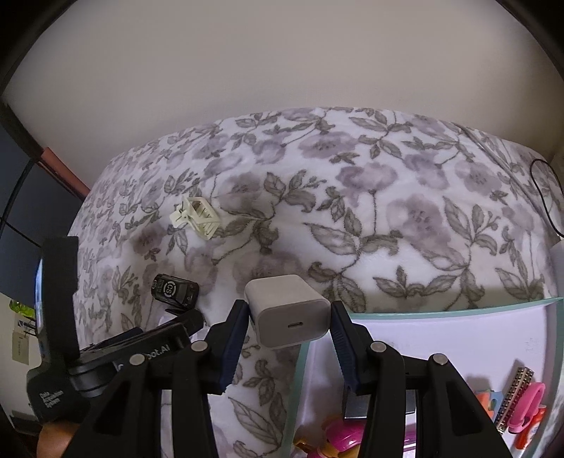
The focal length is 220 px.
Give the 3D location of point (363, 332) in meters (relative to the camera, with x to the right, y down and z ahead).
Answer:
(0.033, 0.036, 0.083)

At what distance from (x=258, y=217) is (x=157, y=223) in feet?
0.56

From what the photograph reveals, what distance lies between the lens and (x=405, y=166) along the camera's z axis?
0.22 m

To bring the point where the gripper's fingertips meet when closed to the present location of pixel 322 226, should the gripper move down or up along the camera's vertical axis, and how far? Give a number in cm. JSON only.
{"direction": "up", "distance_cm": 5.8}

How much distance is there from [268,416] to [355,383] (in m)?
0.14

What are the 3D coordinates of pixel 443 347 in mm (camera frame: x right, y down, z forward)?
(134, 85, 133)

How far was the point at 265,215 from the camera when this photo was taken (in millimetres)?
238

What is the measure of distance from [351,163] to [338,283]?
146 mm

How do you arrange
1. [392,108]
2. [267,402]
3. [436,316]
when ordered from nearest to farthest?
[436,316]
[267,402]
[392,108]

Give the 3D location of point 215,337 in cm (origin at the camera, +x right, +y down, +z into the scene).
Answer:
(-2.9, 3.7, 8.1)

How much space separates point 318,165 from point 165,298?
235 mm

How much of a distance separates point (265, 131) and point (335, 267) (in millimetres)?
252

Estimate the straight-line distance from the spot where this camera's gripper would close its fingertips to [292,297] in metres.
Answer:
0.02

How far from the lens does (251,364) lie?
0.18 meters

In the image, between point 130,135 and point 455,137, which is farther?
point 130,135

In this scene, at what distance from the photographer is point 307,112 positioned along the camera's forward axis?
0.31 metres

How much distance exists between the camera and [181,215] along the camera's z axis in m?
0.22

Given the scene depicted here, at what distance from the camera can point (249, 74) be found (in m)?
0.29

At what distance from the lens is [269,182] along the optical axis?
262 mm

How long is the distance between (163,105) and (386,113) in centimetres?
49.2

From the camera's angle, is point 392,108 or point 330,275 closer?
point 330,275

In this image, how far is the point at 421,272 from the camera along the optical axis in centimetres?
16.9

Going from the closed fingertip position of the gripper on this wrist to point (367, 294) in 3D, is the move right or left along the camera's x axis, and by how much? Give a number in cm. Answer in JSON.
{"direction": "right", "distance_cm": 7.0}

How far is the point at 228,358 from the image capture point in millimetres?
73

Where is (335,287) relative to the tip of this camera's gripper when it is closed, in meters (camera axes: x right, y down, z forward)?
(0.043, -0.001, 0.058)

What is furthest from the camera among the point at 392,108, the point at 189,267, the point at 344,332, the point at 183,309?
the point at 392,108

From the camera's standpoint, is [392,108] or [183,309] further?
[392,108]
